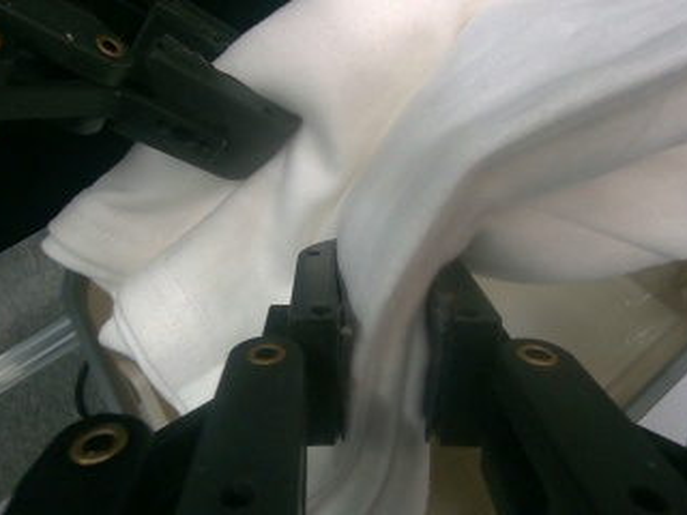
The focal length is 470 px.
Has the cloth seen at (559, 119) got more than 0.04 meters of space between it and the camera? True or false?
True.
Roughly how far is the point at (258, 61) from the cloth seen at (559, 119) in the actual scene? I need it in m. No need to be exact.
~0.06 meters.
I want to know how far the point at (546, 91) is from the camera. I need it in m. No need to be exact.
~0.07 meters.
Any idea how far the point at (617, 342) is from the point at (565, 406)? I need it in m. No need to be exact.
~0.20 meters.
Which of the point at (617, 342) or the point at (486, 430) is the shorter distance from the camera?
The point at (486, 430).
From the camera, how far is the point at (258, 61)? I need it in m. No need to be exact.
~0.10 meters.
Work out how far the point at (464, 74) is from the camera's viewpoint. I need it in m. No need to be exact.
~0.08 meters.
